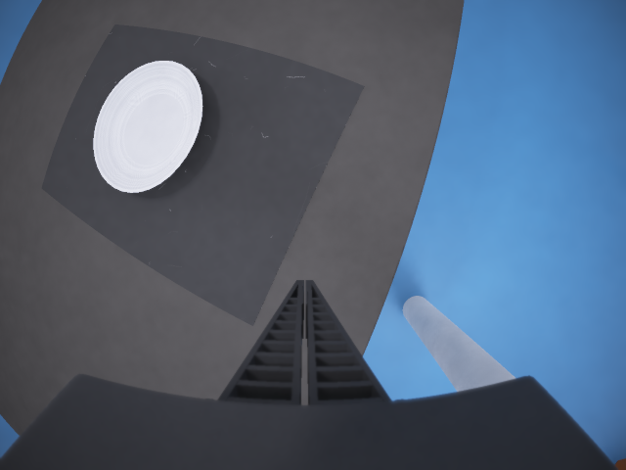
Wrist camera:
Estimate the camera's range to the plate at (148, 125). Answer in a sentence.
The picture puts the plate at (148, 125) at a depth of 27.1 centimeters.
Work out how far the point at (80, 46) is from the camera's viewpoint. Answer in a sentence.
The point at (80, 46) appears at a camera distance of 28.4 centimeters.
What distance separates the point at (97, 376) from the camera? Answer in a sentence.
Along the camera's viewing axis, the point at (97, 376) is 29.5 centimeters out.
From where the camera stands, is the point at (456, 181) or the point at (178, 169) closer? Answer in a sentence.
The nearer to the camera, of the point at (456, 181) and the point at (178, 169), is the point at (178, 169).
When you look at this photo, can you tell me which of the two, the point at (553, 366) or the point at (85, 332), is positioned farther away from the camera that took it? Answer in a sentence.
In this photo, of the point at (553, 366) and the point at (85, 332), the more distant one is the point at (553, 366).
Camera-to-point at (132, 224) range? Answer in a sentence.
Measured from the camera, the point at (132, 224) is 28.0 centimeters away.
